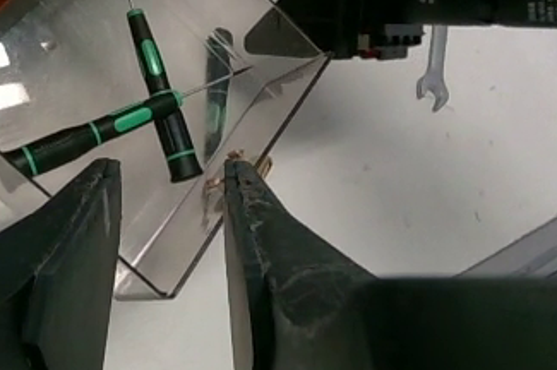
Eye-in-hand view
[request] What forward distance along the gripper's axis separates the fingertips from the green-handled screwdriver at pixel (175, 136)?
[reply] 13.0 centimeters
